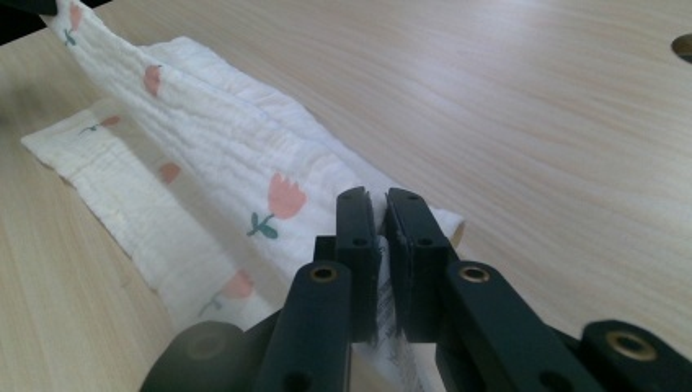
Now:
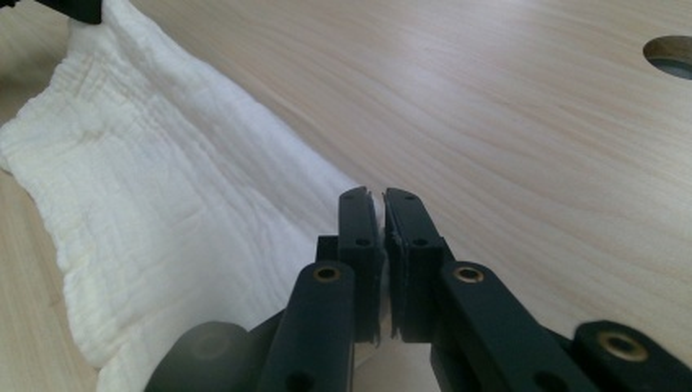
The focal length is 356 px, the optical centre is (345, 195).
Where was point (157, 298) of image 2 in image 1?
[223, 278]
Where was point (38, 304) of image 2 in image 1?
[109, 286]
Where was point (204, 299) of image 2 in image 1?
[269, 278]
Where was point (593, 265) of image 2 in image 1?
[643, 241]
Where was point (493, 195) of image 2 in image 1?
[538, 180]
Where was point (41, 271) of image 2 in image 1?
[109, 257]
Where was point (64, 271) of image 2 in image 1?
[131, 256]
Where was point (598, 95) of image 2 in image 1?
[630, 88]
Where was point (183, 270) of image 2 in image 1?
[246, 252]
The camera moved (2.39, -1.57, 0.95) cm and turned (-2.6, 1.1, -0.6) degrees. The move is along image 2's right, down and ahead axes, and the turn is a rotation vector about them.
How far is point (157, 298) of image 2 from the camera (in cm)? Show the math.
Match in image 1: (223, 278)
Lens distortion: small
Corrected for the turn = (223, 278) rotated by (2.6, -1.1, 0.6) degrees = (216, 260)
Shift in x = 216 − 157 = 59 px
Pixels from centre = 216 − 345 = -129 px
Depth = (focal length × move right − pixels from centre × move ahead) / shift = (356 × 2.39 − (-129) × 0.95) / 59 = (850.84 − (-122.55)) / 59 = 973.39 / 59 = 16.5 cm
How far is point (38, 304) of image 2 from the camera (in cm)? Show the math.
Match in image 1: (109, 286)
Lens distortion: small
Corrected for the turn = (109, 286) rotated by (2.6, -1.1, 0.6) degrees = (101, 268)
Shift in x = 101 − 38 = 63 px
Pixels from centre = 101 − 345 = -244 px
Depth = (focal length × move right − pixels from centre × move ahead) / shift = (356 × 2.39 − (-244) × 0.95) / 63 = (850.84 − (-231.8)) / 63 = 1082.64 / 63 = 17.2 cm
